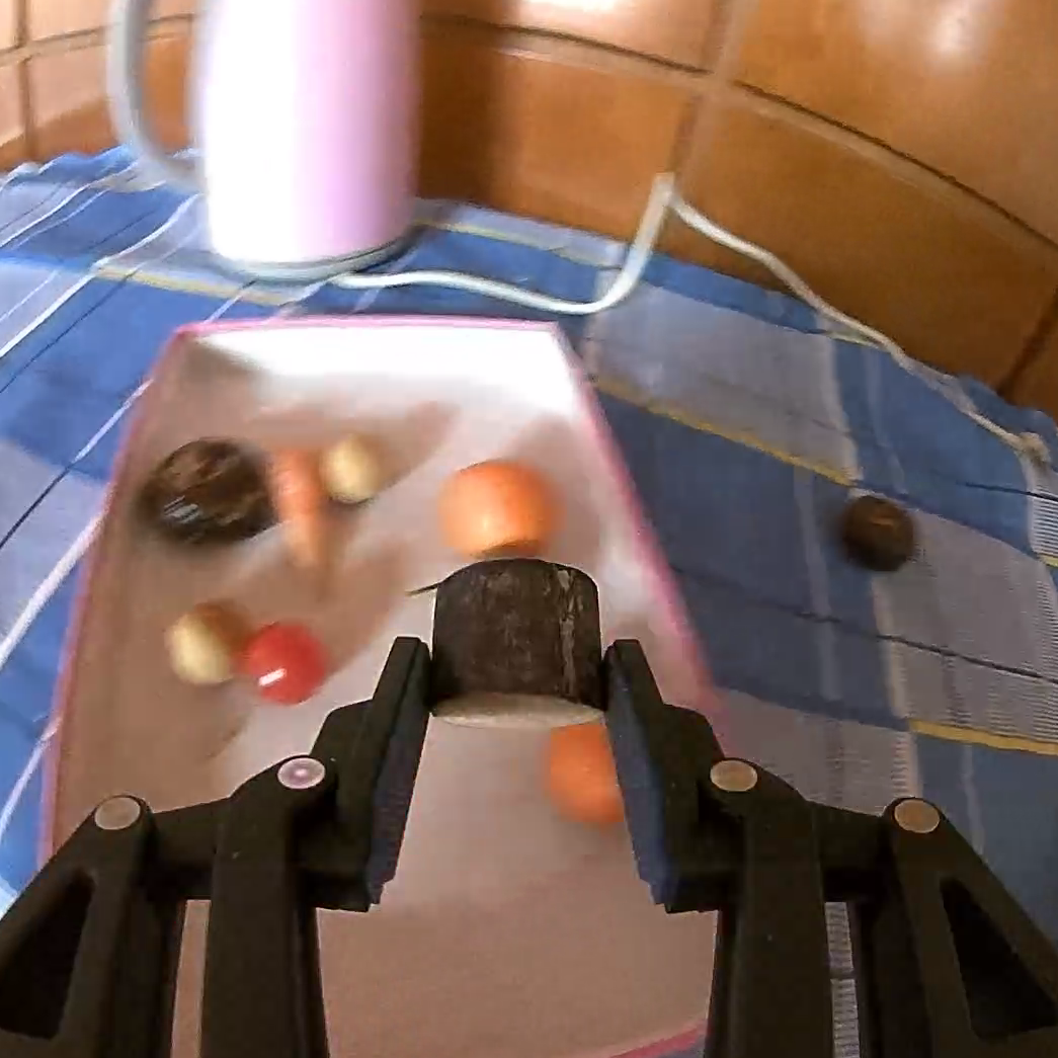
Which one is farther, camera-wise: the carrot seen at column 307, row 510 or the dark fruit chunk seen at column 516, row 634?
the carrot
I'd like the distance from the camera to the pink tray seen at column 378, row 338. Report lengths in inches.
around 11.4 in
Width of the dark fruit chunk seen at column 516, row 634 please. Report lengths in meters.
around 0.032 m
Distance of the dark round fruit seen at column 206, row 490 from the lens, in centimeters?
around 20.4 cm
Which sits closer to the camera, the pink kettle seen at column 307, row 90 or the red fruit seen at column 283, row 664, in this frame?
the red fruit
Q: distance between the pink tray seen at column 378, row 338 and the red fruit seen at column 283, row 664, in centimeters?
around 17.5 cm
